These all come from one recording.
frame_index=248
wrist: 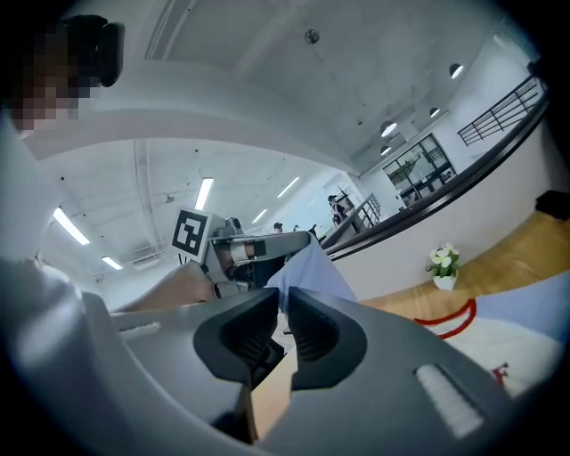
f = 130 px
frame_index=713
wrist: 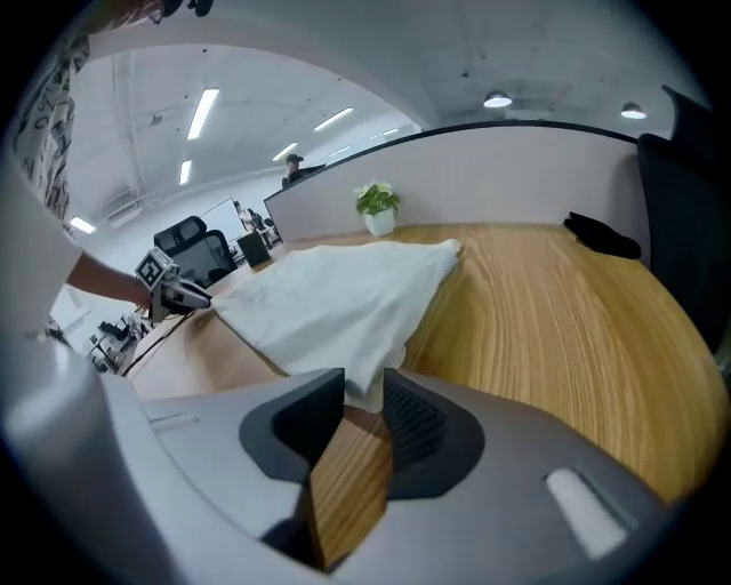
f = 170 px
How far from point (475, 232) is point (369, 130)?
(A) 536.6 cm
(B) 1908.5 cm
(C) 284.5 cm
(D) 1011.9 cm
A
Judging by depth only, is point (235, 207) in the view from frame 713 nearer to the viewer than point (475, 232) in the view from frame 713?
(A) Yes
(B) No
B
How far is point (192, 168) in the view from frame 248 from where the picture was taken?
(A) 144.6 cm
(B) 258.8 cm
B
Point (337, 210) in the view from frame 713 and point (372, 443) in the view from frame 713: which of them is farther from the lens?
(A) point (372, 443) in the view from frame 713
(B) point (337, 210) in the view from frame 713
B
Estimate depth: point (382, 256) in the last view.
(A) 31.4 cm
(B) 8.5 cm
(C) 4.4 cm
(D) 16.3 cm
A
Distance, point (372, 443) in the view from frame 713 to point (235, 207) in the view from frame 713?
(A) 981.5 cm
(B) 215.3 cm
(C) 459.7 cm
C
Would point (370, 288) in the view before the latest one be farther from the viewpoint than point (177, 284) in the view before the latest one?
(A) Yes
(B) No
A
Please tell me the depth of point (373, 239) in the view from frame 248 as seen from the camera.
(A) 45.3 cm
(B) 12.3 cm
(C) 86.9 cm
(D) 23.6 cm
A
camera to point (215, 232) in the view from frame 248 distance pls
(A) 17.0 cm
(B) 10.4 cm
A
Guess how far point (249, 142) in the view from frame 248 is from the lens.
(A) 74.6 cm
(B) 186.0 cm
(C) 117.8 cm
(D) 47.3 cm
C
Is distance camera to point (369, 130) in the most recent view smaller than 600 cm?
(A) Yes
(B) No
A
